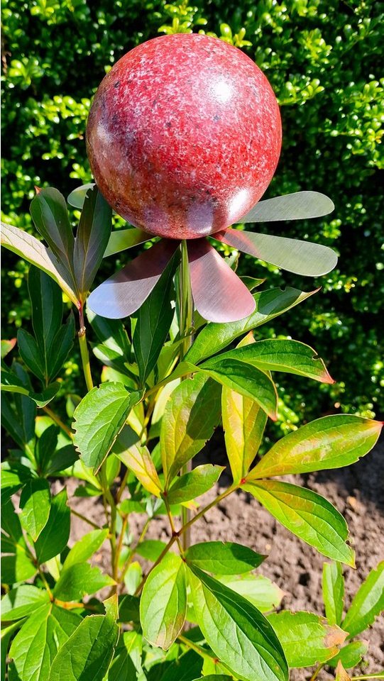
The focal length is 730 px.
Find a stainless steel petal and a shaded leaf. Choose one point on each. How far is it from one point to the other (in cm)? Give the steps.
Stainless steel petal: pixel (282, 252), depth: about 45.1 cm
Shaded leaf: pixel (320, 446), depth: about 49.1 cm
Difference in the image plane: about 12.9 cm
Depth difference = 49.1 - 45.1 = 4.0 cm
Total distance = sqrt(difference in the image plane^2 + depth difference^2) = sqrt(12.9^2 + 4.0^2) = 13.5 cm
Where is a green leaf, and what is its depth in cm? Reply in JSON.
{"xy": [155, 321], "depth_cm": 47.4}
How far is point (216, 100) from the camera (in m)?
0.388
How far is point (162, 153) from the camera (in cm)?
39.0
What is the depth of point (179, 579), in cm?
52.2
